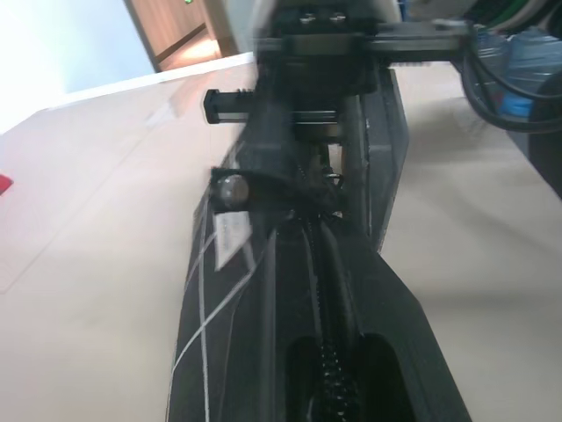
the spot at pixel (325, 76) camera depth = 120mm.
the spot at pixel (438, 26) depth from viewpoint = 123mm.
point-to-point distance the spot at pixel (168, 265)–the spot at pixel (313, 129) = 158mm.
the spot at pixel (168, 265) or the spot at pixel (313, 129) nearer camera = The spot at pixel (313, 129).
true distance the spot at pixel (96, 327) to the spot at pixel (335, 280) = 198mm.
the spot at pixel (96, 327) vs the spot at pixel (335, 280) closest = The spot at pixel (335, 280).
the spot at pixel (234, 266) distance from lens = 90mm.
